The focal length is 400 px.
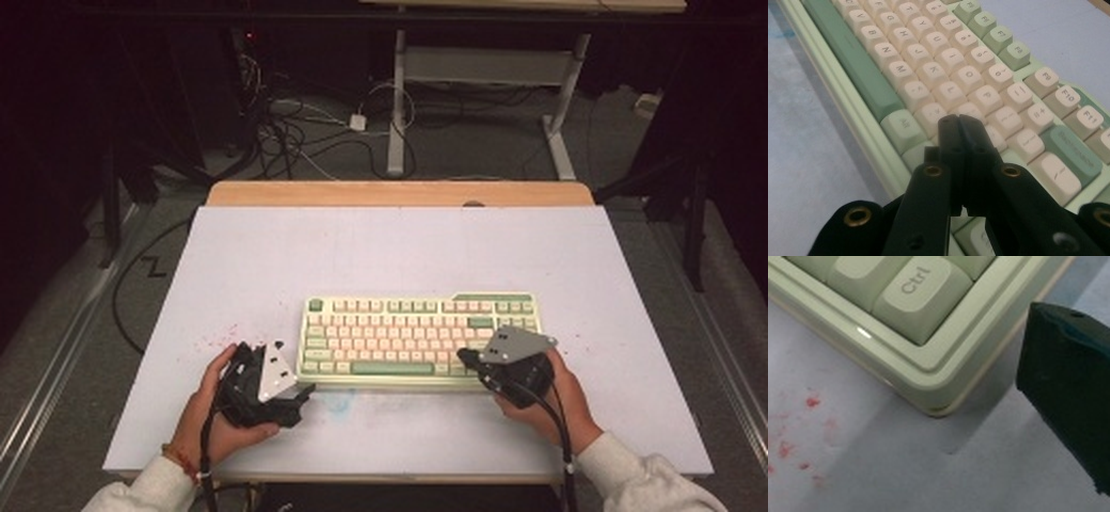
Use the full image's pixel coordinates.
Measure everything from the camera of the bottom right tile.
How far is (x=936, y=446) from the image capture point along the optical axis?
119 mm

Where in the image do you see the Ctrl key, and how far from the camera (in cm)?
[923, 282], 10.4 cm

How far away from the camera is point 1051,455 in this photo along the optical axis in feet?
0.38

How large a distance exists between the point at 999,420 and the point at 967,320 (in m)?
0.03

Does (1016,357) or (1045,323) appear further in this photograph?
(1016,357)

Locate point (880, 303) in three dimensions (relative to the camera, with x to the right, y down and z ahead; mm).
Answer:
(-16, -22, 106)

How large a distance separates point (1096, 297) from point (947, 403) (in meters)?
0.05

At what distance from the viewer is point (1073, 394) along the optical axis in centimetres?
9.1

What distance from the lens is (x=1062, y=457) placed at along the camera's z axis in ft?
0.37

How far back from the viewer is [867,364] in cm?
12.2

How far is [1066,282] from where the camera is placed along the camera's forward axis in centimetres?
13.0

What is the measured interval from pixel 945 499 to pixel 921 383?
1.31 inches

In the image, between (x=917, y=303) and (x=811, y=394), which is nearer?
(x=917, y=303)

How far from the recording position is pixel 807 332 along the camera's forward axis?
0.456 feet

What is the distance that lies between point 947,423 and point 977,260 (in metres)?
0.05

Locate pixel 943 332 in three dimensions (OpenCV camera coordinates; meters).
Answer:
(0.001, -0.013, 0.106)

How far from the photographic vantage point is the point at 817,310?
11.5 centimetres
